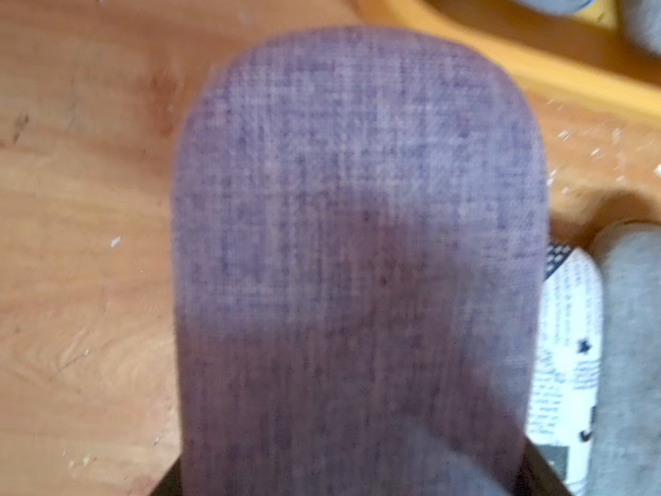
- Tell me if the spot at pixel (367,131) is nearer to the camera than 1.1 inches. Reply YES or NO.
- NO.
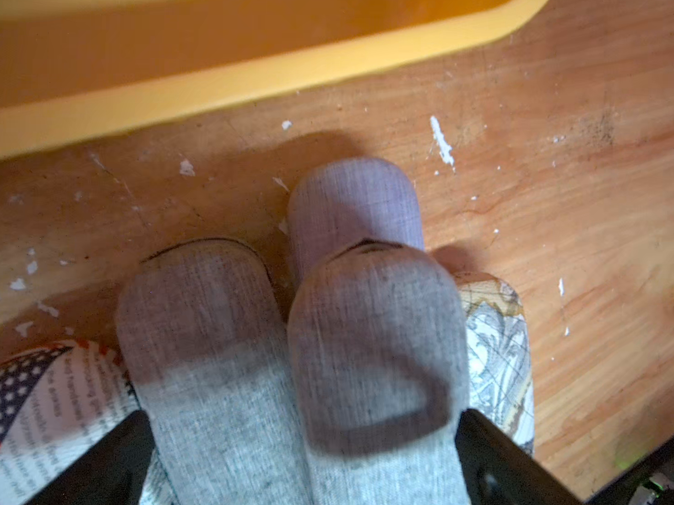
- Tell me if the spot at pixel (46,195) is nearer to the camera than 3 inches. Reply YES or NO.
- NO.
